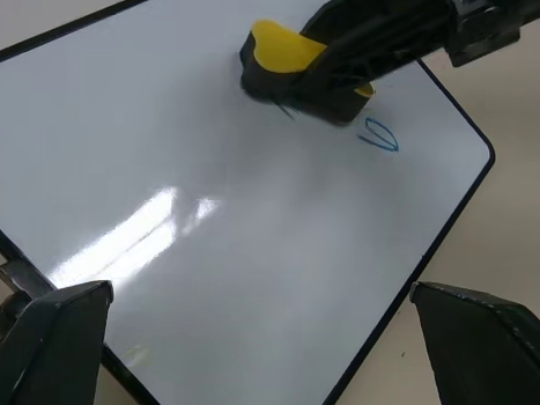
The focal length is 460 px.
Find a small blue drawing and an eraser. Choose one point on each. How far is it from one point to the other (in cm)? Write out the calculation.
Small blue drawing: at (381, 137), depth ≈ 25.1 cm
Eraser: at (279, 50), depth ≈ 20.9 cm
Difference across the image ≈ 6.8 cm
Depth difference = 25.1 − 20.9 = 4.2 cm
Total distance = √(difference across the image² + depth difference²) = √(6.8² + 4.2²) = 8.0 cm
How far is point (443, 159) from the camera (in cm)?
27.0
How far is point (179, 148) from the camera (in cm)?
19.1
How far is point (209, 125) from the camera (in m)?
0.201
